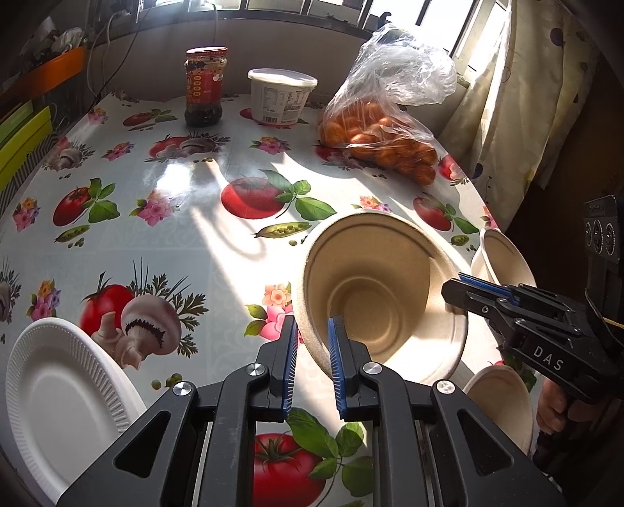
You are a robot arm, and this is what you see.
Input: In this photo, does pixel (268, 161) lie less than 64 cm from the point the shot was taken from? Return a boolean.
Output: true
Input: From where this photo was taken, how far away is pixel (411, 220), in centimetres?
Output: 28.7 cm
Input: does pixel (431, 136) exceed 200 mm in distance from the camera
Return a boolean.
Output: true
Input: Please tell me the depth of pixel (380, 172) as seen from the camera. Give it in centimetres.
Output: 33.8 cm
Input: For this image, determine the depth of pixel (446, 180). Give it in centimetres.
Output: 37.4 cm
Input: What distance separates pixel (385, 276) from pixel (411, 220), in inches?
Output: 5.6 in
